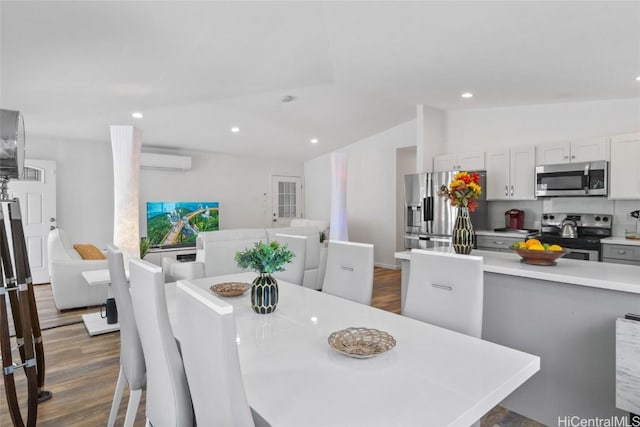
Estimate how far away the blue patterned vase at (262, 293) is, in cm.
171.9
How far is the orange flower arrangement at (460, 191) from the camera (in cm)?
250.4
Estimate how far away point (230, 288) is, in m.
2.092
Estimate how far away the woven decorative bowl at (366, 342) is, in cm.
130.4
